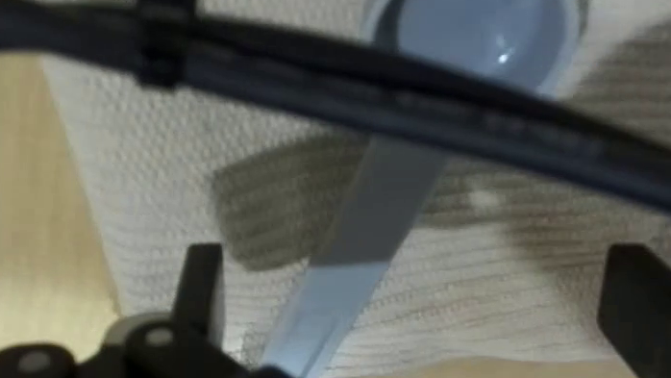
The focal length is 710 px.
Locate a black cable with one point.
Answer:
(281, 71)

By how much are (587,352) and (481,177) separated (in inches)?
2.98

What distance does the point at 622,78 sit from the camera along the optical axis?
0.176 meters

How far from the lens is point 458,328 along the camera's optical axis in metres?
0.214

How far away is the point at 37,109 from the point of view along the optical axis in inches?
6.31

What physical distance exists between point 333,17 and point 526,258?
0.319ft

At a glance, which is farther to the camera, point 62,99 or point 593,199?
point 593,199

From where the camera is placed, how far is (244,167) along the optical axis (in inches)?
6.68

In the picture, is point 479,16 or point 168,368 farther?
point 479,16

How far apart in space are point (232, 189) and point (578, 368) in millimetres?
177

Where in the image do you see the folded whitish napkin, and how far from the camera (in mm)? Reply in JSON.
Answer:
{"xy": [164, 163], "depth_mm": 165}

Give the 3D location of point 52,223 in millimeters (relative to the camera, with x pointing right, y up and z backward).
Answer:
(-75, -9, -181)

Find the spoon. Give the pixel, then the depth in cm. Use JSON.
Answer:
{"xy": [361, 240], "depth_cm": 18.0}

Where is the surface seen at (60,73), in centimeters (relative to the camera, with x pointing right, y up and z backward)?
(-5.9, 2.5, -14.8)

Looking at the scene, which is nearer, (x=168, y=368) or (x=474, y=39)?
(x=168, y=368)

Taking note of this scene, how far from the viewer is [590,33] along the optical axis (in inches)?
6.56

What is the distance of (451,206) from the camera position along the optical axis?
0.620 ft

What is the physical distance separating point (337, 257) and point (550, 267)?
0.069 metres

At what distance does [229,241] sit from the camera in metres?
0.181

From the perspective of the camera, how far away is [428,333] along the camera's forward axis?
0.214 metres
